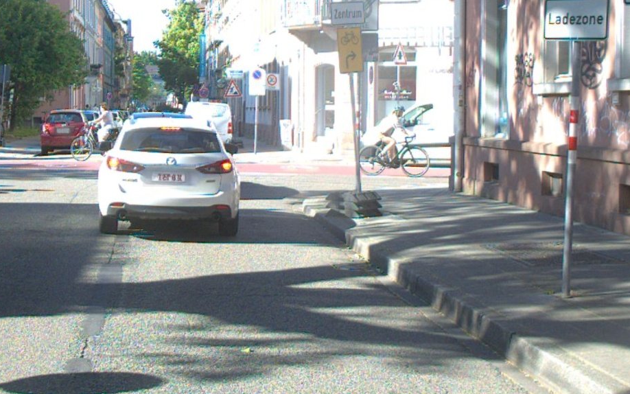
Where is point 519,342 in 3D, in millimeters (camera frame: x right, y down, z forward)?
(1371, 925, 7773)

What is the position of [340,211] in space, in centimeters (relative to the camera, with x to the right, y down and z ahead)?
(36, 19, 1635)

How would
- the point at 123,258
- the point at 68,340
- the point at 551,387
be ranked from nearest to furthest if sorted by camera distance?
the point at 551,387, the point at 68,340, the point at 123,258

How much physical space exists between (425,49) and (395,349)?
30.0 metres

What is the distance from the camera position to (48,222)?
15604 mm

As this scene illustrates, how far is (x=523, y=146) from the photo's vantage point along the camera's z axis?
16190mm

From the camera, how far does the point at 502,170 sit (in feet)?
56.6

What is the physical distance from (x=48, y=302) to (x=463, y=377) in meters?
3.67

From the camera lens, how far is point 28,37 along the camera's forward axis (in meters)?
48.9

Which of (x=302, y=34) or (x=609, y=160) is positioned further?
(x=302, y=34)

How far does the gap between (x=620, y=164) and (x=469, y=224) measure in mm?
2068

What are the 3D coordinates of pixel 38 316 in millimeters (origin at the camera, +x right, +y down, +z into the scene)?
(-2132, 881, 8454)

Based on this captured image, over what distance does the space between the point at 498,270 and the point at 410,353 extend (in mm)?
3008

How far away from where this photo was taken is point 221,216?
13.9 m

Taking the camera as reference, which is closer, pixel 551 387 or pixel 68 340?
pixel 551 387

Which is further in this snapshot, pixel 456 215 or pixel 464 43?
pixel 464 43

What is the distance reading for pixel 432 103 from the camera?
105 ft

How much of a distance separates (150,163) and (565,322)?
666cm

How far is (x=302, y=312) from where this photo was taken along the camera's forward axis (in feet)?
29.7

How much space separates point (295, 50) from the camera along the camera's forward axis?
42311 mm

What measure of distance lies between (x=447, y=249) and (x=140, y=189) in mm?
3893

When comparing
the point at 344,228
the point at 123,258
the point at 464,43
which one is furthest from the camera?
the point at 464,43

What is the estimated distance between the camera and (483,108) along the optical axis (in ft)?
60.3
